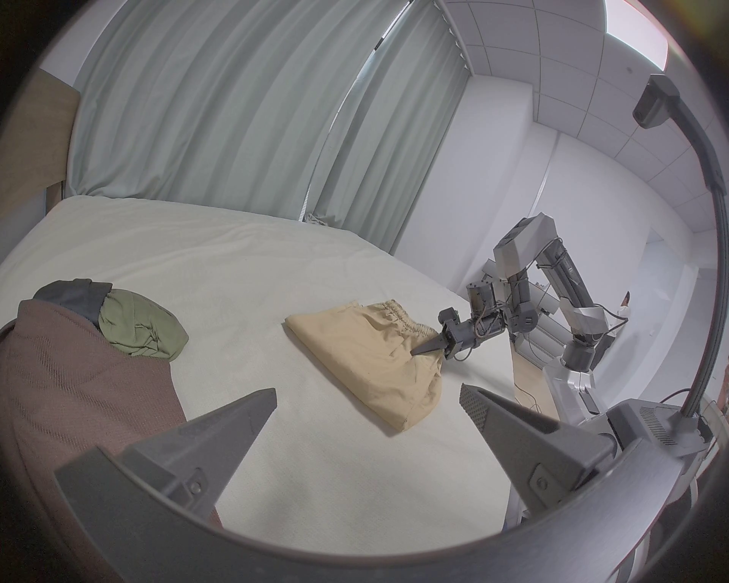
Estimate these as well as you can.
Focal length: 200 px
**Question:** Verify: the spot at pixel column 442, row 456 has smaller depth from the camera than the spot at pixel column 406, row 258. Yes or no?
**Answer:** yes

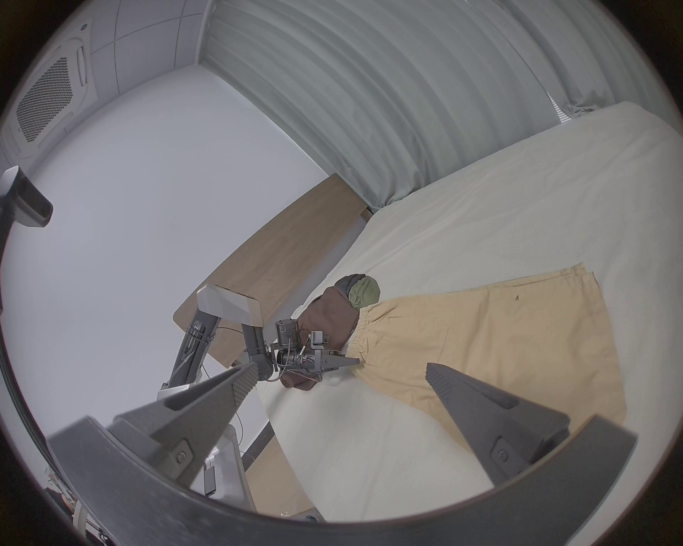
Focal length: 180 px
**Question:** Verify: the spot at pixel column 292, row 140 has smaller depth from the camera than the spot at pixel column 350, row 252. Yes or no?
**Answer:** no

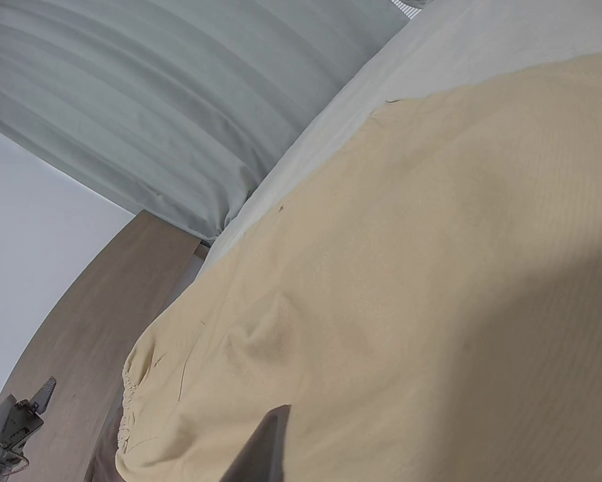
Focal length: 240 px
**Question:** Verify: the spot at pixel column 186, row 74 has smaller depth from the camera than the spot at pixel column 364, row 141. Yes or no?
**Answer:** no

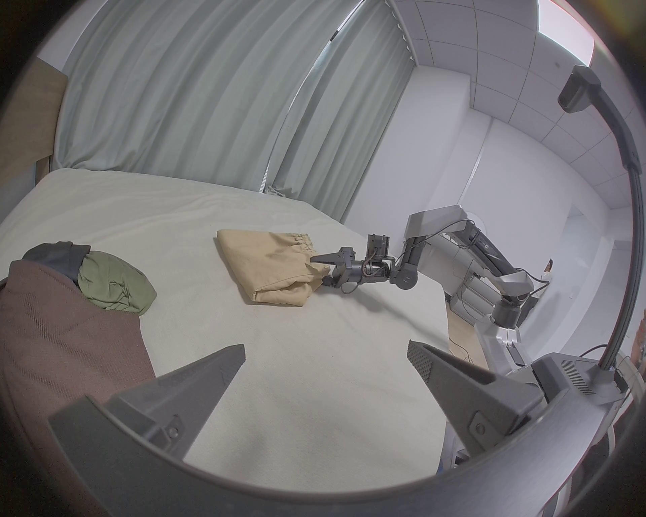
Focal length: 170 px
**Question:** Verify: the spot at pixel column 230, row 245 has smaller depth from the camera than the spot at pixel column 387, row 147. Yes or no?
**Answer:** yes

